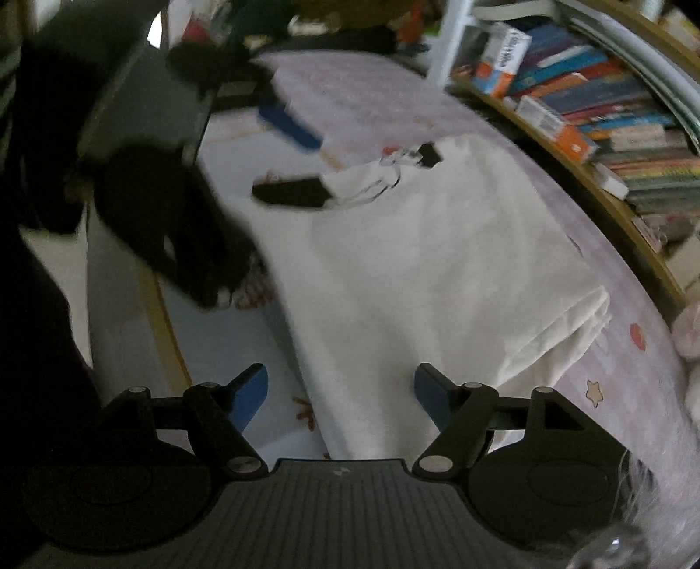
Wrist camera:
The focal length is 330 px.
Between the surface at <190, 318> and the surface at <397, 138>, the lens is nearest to the surface at <190, 318>.
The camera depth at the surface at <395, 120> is 40.1 centimeters.
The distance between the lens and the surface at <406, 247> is 23.3 centimeters.
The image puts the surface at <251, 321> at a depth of 20.5 centimeters.
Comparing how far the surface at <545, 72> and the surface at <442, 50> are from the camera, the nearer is the surface at <545, 72>.
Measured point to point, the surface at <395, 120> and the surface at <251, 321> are 34.8 centimeters apart.
